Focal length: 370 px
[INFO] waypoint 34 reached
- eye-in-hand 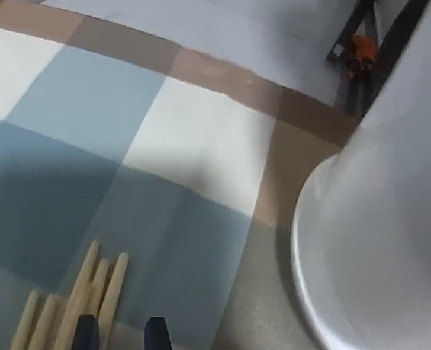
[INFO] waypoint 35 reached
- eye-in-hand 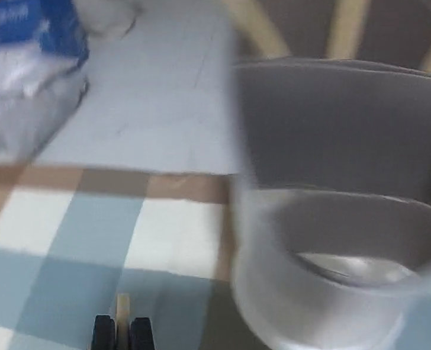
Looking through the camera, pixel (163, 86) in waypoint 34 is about 172 mm away.
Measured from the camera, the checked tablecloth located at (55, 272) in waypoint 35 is 232 mm away.
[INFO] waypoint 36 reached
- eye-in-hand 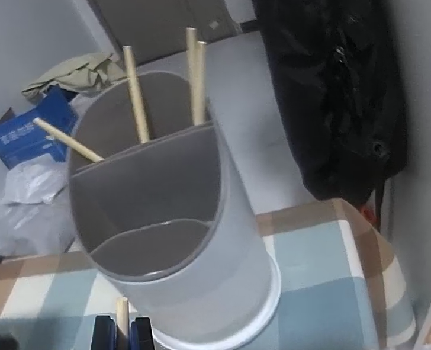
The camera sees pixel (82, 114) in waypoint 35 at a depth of 1013 mm.
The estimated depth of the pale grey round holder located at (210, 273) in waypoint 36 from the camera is 197 mm.
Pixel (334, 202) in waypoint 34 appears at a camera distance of 118 mm.
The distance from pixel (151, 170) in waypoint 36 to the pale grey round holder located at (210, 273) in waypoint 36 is 72 mm.
